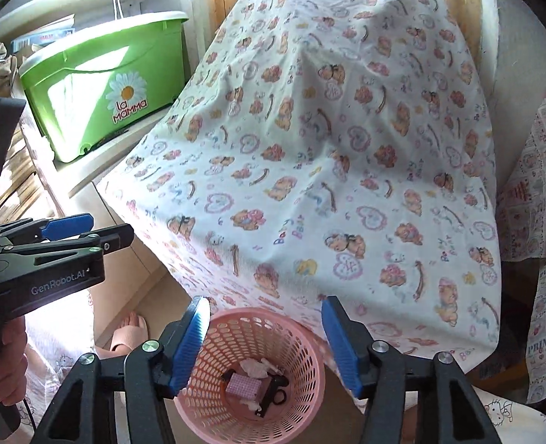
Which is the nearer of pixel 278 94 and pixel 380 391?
pixel 380 391

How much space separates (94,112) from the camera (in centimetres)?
35.4

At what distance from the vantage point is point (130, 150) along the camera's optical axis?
44.3 cm

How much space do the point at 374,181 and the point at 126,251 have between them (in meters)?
0.566

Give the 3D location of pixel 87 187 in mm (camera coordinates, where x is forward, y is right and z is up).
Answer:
(365, -379, 80)

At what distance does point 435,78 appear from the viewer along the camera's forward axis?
0.835ft

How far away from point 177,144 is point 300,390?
1.690 ft

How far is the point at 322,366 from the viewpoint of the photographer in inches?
11.77

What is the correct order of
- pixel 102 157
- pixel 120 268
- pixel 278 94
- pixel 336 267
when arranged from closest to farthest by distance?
pixel 336 267
pixel 278 94
pixel 102 157
pixel 120 268

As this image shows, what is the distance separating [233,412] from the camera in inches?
15.37

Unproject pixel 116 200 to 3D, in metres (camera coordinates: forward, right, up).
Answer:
(0.283, -0.226, 0.035)

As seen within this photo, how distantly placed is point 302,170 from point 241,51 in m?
0.272

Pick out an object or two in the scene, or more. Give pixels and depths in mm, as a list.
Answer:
- pink basket (304, 414): 259 mm

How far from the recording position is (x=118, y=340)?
440mm

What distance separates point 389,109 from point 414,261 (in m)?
0.199

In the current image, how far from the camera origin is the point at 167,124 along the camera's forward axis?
0.374 meters

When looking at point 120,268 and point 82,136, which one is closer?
point 82,136

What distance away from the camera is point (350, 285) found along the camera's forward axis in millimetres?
170
